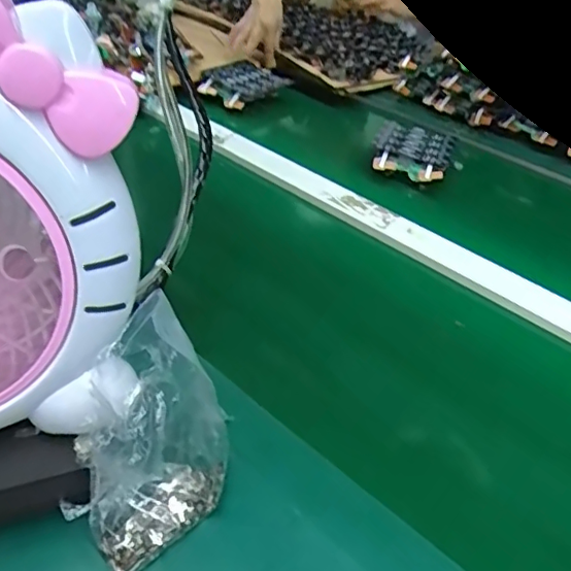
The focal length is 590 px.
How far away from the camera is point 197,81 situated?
1.00 m

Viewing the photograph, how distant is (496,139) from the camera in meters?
1.01

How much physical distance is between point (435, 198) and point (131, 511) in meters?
0.90

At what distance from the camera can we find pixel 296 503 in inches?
16.58

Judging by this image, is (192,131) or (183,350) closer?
(183,350)

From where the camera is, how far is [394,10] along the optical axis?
52.27 inches

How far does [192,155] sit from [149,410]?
0.982 feet

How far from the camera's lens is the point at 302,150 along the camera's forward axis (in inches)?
51.09

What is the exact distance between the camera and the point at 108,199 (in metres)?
0.32

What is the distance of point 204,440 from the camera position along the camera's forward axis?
1.425 feet

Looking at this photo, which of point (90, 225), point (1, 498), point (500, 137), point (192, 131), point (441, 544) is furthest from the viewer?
point (500, 137)

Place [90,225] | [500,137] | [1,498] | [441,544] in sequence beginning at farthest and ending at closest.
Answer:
[500,137] > [441,544] > [1,498] > [90,225]

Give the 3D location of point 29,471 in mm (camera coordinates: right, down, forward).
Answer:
(-156, 113, 358)

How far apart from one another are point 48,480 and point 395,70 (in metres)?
1.01

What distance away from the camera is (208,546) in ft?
1.30

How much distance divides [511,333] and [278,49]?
27.17 inches

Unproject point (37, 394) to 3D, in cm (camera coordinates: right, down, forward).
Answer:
(-14.8, 6.5, 35.1)

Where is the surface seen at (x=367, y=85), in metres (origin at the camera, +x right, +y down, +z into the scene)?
(0.154, -0.376, 1.102)

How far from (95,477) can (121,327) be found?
3.70 inches

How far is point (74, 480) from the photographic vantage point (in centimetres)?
37.0

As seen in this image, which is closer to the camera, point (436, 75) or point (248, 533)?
point (248, 533)

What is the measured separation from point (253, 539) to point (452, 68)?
0.90 metres

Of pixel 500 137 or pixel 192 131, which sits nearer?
pixel 192 131
